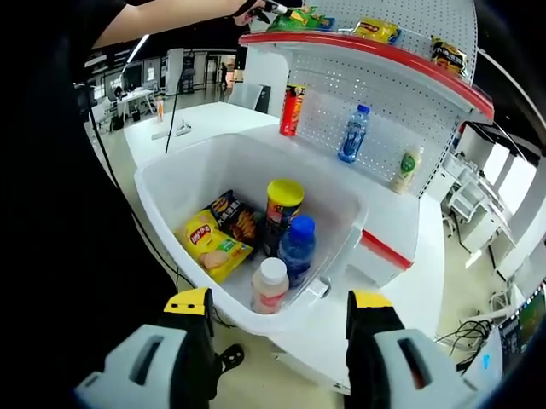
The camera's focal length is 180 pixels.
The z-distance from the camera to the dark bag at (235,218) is 18.6 in.
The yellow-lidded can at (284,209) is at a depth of 12.9 in.
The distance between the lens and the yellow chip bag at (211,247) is 15.2 in.
